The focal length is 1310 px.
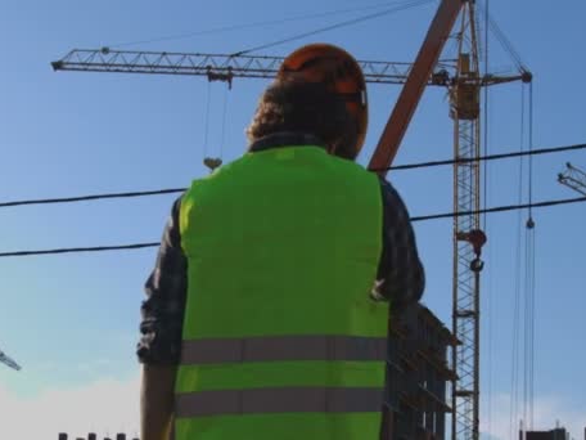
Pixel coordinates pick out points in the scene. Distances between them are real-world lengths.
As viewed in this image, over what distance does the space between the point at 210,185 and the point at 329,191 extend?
31 cm

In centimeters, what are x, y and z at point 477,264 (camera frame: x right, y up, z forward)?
(358, -86, 2542)

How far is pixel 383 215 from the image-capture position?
10.1 ft

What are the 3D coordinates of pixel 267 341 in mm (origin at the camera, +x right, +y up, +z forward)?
(-56, -271, 2924)

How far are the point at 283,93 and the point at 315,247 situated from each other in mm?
489

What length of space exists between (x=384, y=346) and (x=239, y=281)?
0.37 m

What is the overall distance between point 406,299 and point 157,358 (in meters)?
0.61

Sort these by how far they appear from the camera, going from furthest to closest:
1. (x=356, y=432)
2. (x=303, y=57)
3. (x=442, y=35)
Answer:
(x=442, y=35) → (x=303, y=57) → (x=356, y=432)

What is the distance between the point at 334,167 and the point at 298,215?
0.17 m

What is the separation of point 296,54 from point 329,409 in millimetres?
1224

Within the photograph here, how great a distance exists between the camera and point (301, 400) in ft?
9.43

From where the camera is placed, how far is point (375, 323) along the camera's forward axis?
305 cm

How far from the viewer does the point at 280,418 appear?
2.86 meters

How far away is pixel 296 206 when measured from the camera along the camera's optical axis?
3.01 meters

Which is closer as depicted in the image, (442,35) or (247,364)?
(247,364)

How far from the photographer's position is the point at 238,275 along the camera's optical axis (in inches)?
118

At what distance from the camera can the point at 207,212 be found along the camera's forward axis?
309 cm

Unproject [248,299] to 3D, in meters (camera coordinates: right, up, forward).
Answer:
(-0.10, -0.18, 2.98)

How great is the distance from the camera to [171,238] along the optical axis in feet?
10.6

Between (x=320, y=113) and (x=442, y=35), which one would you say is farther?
(x=442, y=35)

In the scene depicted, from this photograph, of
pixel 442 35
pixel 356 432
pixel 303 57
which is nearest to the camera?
pixel 356 432

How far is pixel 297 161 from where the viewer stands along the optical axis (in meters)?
3.12
